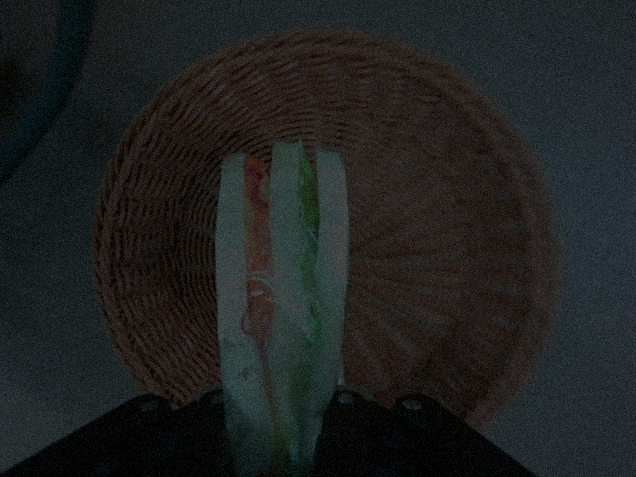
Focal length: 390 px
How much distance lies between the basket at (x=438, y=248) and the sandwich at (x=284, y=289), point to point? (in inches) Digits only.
6.5
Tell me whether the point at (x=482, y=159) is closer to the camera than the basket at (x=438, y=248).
Yes.
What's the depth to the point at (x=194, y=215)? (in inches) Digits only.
11.2
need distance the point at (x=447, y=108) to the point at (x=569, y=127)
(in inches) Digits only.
4.0
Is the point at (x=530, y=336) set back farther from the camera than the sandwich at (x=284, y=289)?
Yes.
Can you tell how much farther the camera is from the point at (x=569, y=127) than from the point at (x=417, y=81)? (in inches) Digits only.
1.7
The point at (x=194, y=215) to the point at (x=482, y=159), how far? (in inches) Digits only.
7.9
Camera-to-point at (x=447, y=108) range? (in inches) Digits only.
8.6
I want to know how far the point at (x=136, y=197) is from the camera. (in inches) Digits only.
10.1
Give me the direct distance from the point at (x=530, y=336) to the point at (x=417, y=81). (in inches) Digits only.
6.4
